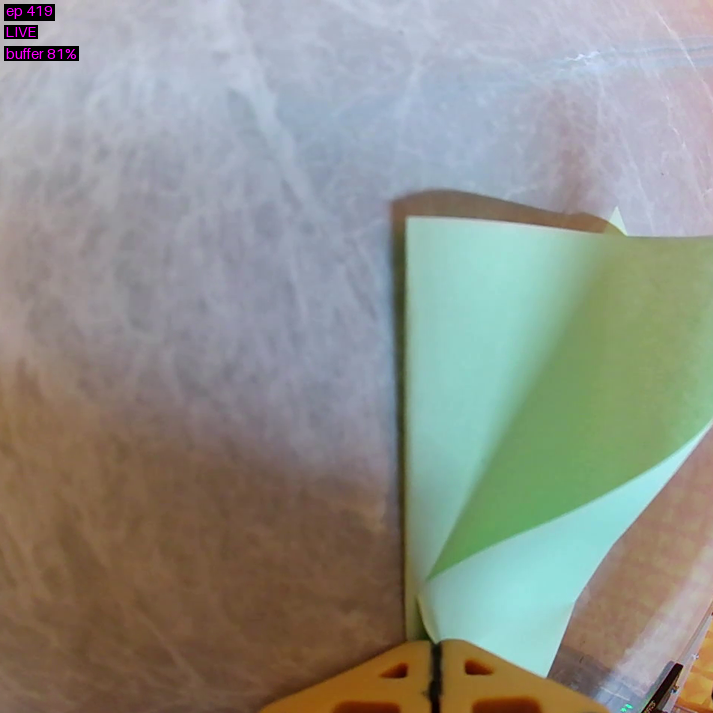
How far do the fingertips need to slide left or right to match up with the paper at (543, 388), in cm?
2.9 centimeters right
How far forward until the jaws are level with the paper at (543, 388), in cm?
2.1 centimeters
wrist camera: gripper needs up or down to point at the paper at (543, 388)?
Up
